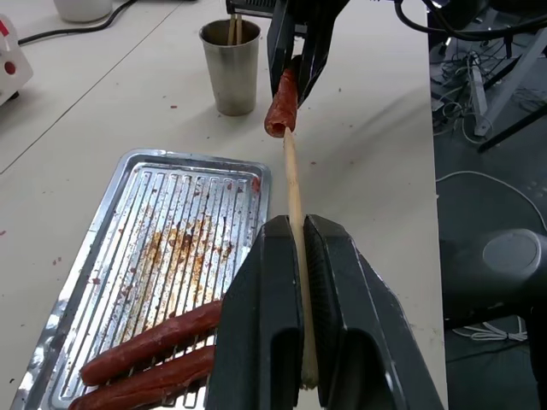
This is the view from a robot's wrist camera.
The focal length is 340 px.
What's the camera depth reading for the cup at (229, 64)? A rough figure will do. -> 330 millimeters
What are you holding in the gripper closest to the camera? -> A thin wooden skewer
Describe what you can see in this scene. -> Two black grippers work over a pale tabletop, one with a wooden stick and the other with a reddish sausage lined up at the stick's tip. A ridged metal tray with more sausages sits on the left, and a metal cup with wooden sticks in it stands behind. Cables and dark equipment are visible on the floor to the right.
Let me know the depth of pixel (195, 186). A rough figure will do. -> 309 millimeters
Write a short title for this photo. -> Robot Grippers Skewering a Sausage
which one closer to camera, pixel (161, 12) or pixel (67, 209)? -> pixel (67, 209)
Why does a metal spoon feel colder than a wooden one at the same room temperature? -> Metal conducts heat away from your hand faster than wood does.
